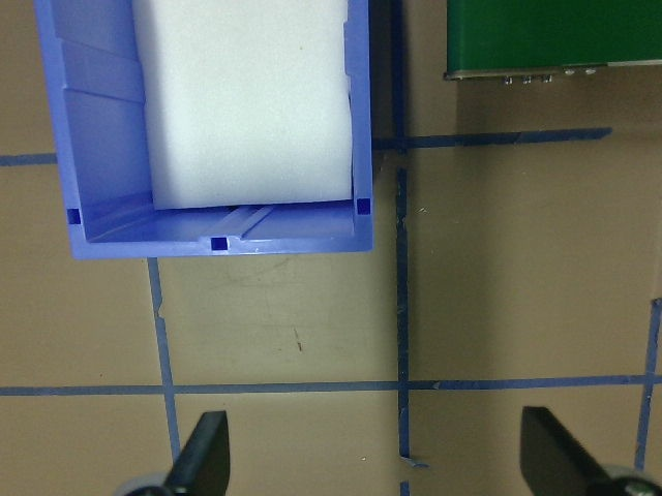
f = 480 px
Input: how far between the spot at pixel column 587, row 241 and the spot at pixel column 533, row 277
A. 135 millimetres B. 88 millimetres C. 57 millimetres
Output: C
Input: From the viewpoint of this shot, is the spot at pixel column 317, row 159 under 250 millimetres away?
A. No B. Yes
Output: A
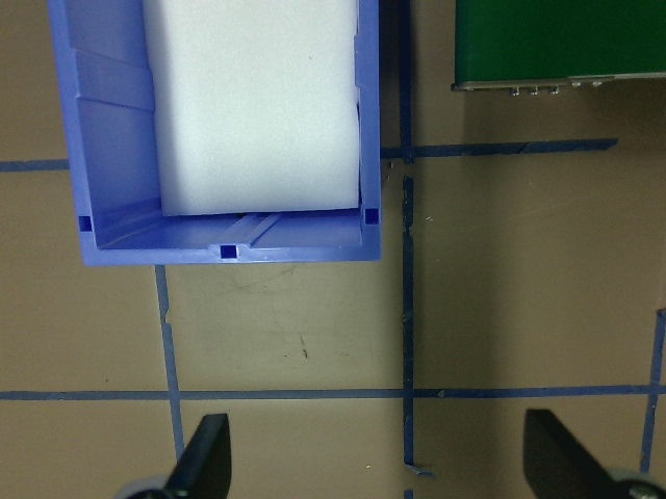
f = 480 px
Input: how far between the spot at pixel column 235, row 321 and the spot at pixel column 238, row 247
A. 181 millimetres B. 279 millimetres
Output: A
Input: From the viewpoint of this shot, is the spot at pixel column 152, row 347 under 230 millimetres away?
A. No B. Yes
Output: A
